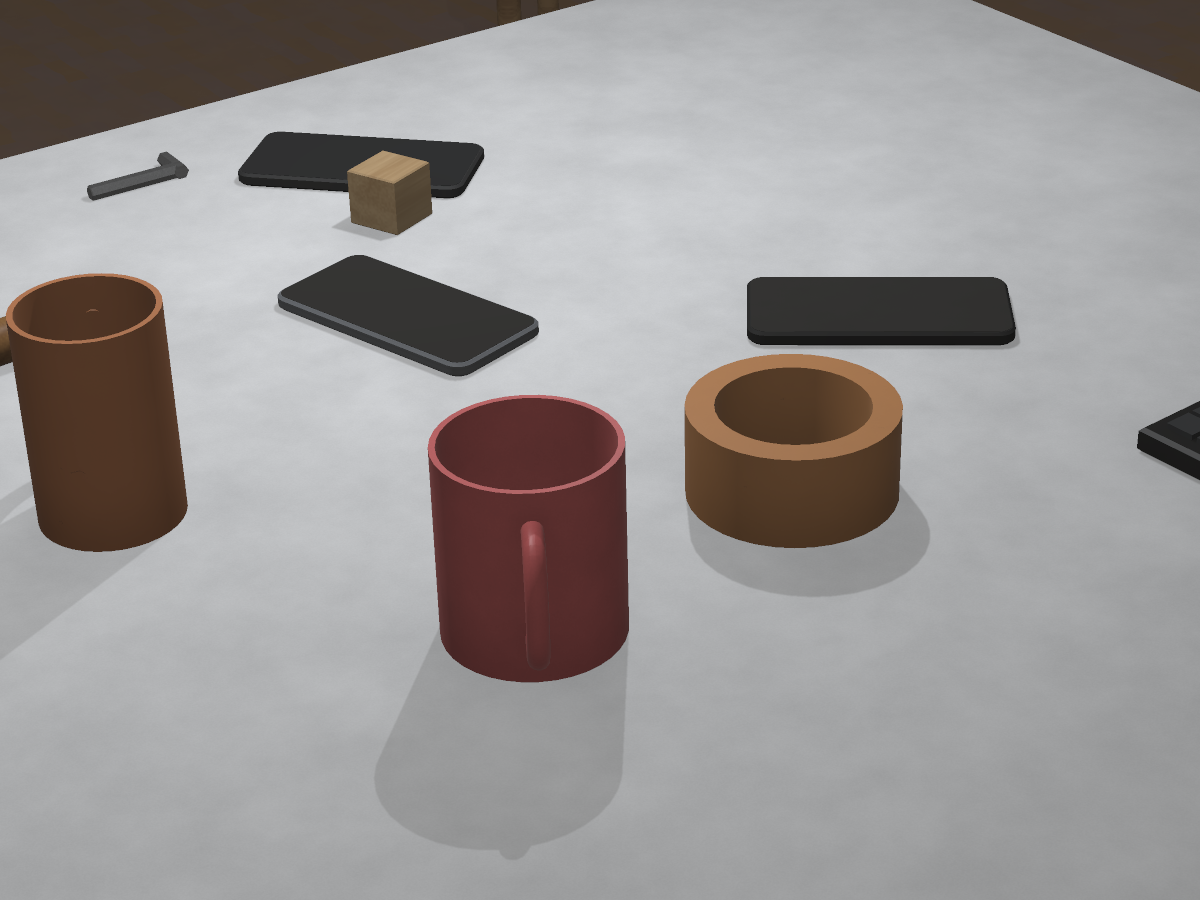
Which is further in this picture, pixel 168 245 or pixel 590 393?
pixel 168 245

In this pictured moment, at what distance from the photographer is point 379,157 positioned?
1512 mm

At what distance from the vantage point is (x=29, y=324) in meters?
1.198

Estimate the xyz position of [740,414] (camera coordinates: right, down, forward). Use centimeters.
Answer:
(6.9, -1.8, 124.9)

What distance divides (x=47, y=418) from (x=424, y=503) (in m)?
0.186

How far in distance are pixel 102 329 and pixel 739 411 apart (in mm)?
312

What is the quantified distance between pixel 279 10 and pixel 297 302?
239.8 centimetres

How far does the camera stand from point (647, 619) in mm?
1143

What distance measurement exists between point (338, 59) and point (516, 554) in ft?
8.417

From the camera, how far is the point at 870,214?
1509mm

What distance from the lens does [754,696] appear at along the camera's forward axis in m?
1.091

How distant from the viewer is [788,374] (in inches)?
49.12

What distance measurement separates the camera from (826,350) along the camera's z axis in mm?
1362

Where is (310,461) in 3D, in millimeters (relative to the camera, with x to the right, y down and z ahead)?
(-146, 6, 1273)

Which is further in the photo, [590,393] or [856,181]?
[856,181]

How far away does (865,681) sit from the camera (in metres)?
1.098
